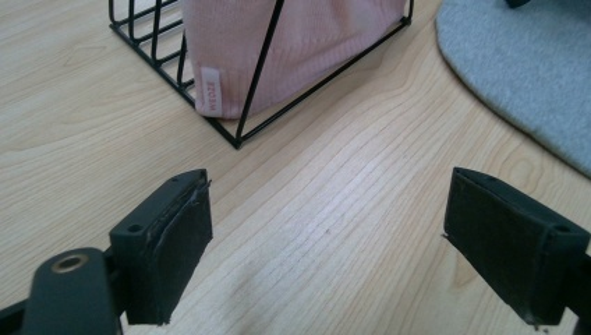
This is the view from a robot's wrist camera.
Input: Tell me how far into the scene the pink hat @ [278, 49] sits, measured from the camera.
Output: That's 16.7 centimeters.
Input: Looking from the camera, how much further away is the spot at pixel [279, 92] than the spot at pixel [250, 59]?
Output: 4.2 centimeters farther.
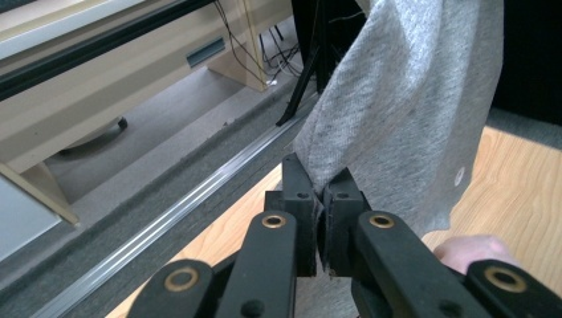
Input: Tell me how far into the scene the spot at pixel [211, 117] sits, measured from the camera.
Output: That's 159.6 centimeters.
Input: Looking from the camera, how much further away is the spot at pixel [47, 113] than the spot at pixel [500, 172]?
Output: 58.1 centimeters farther.
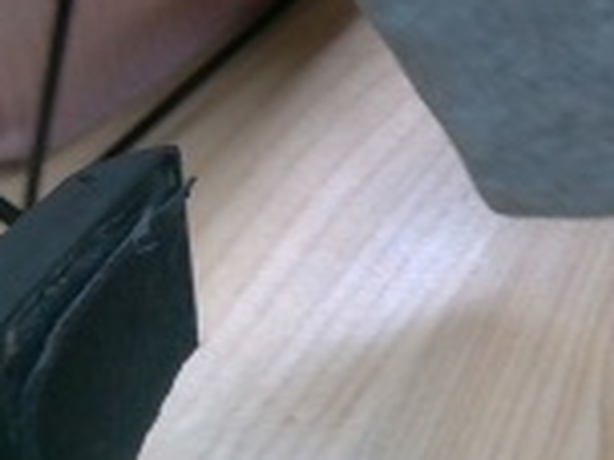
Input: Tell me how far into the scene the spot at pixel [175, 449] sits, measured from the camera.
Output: That's 19.0 centimeters.
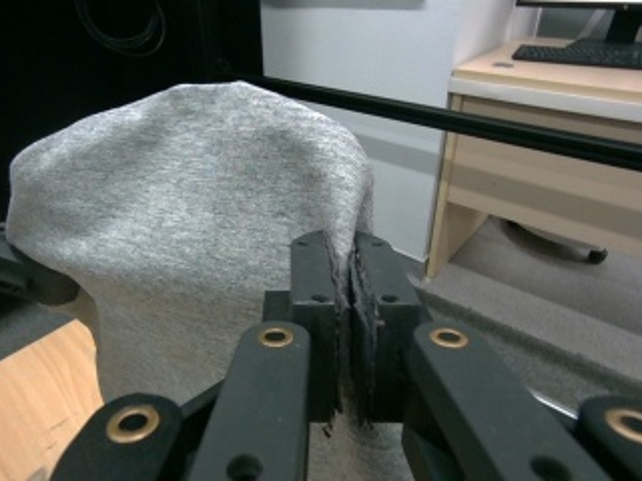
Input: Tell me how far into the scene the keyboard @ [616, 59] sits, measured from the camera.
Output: That's 119.0 centimeters.
